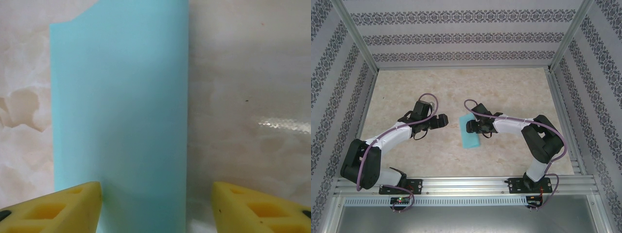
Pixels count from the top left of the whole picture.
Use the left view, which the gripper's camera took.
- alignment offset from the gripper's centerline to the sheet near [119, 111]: left 1.9cm, then up 3.3cm
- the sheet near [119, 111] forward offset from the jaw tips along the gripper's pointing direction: 2.2cm
